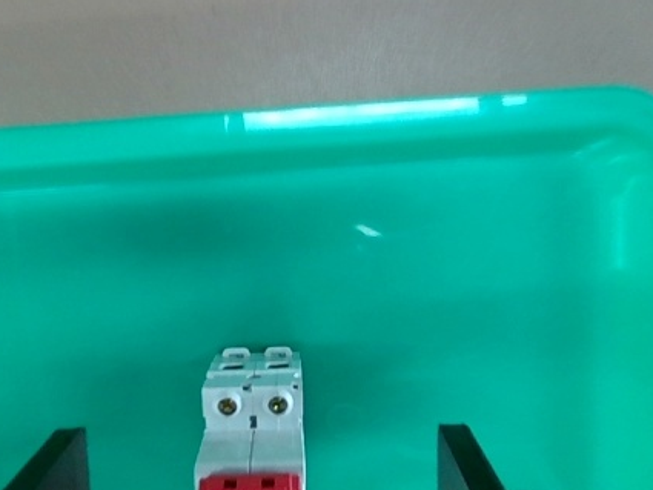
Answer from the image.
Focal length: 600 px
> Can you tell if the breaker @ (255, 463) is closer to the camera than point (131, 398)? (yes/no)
yes
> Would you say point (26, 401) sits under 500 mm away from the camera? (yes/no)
yes
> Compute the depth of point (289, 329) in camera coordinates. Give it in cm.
24.9
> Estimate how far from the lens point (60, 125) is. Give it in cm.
20.2
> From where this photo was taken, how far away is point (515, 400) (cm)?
26.0
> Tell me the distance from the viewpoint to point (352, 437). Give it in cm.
25.8
